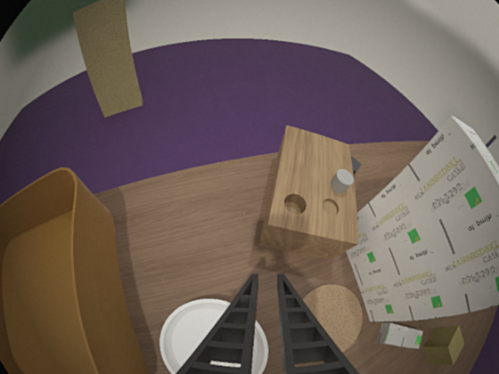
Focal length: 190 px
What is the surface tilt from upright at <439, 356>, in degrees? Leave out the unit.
0

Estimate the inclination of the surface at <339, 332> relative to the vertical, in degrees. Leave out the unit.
90

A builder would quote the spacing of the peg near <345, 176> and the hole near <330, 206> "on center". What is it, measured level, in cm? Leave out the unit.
3

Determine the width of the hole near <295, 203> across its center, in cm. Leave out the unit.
2

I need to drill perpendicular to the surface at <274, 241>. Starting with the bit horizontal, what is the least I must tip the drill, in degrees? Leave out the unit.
0

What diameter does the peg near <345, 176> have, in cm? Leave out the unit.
2

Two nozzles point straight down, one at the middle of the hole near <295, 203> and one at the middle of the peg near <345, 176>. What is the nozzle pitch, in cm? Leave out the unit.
6

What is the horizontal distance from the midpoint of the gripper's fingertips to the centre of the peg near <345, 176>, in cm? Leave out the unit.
14

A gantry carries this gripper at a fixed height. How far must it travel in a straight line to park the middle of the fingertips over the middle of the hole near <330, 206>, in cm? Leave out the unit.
11

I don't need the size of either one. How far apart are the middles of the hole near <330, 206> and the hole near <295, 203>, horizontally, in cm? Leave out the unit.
4

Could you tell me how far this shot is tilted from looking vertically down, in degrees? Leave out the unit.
34

